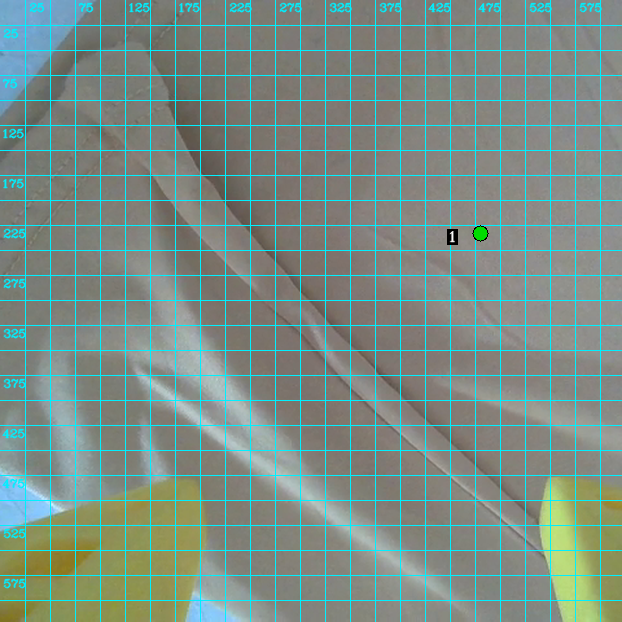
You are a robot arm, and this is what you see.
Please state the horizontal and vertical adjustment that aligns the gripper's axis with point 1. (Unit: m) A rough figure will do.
right: 0.04 meters; up: 0.02 meters
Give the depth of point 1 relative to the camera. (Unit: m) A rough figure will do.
0.17 meters
